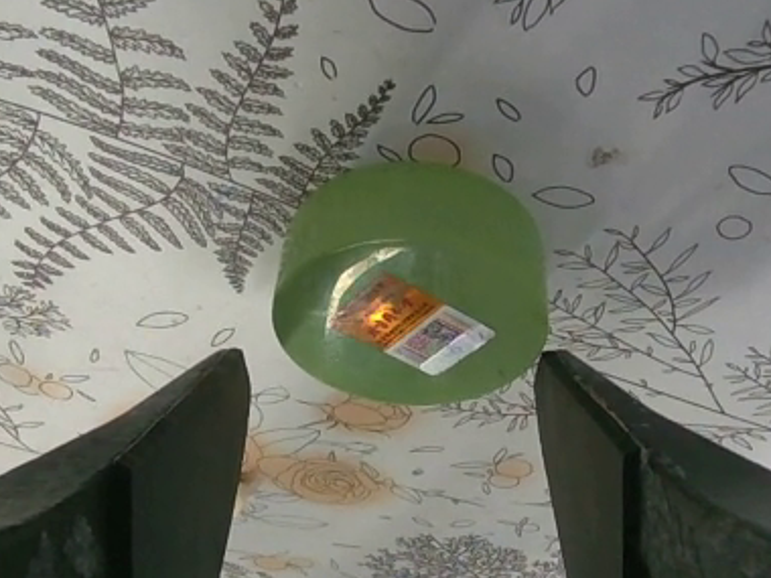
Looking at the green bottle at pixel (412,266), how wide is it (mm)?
Just about 44 mm.
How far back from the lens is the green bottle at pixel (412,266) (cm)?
Its depth is about 12.7 cm.
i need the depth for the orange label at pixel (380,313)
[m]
Around 0.135 m.
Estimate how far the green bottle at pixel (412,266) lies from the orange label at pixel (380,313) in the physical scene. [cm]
It comes to 1.2 cm.
